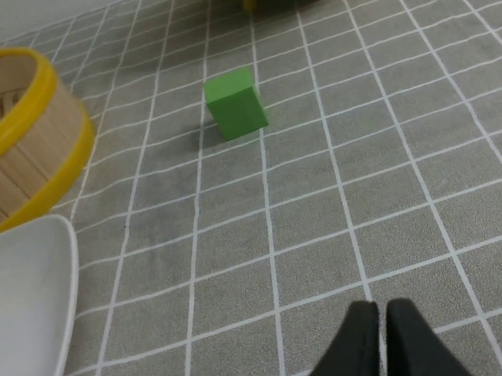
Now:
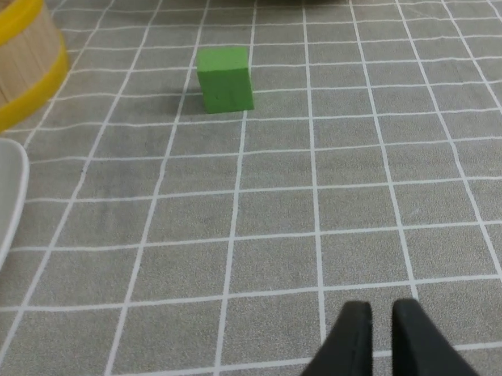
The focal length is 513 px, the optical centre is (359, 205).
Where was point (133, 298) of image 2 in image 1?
[194, 333]
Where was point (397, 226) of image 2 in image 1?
[427, 201]
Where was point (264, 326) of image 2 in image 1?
[319, 331]
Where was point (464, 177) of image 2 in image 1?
[486, 134]
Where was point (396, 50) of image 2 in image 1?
[395, 25]
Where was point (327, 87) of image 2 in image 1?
[334, 83]
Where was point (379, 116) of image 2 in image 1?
[389, 97]
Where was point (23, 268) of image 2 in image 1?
[93, 328]
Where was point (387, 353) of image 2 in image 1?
[442, 330]
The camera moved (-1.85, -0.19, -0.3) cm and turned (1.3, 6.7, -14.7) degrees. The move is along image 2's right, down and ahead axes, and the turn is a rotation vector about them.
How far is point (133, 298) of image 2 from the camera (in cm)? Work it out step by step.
Match in image 1: (194, 333)
Lens distortion: small
Corrected for the turn = (194, 333) rotated by (-1.3, -6.7, 14.7) degrees = (94, 295)
Disparity in x = 94 - 133 = -39 px
Pixels from centre = 94 - 359 = -265 px
Depth = (focal length * move right - pixels from centre * move ahead) / disparity = (513 * (-1.85) - (-265) * (-0.3)) / (-39) = (-949.05 - 79.5) / (-39) = -1028.55 / (-39) = 26.4 cm
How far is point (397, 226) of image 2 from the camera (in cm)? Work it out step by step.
Match in image 1: (427, 201)
Lens distortion: small
Corrected for the turn = (427, 201) rotated by (-1.3, -6.7, 14.7) degrees = (365, 222)
Disparity in x = 365 - 397 = -32 px
Pixels from centre = 365 - 359 = 6 px
Depth = (focal length * move right - pixels from centre * move ahead) / disparity = (513 * (-1.85) - 6 * (-0.3)) / (-32) = (-949.05 - (-1.8)) / (-32) = -947.25 / (-32) = 29.6 cm
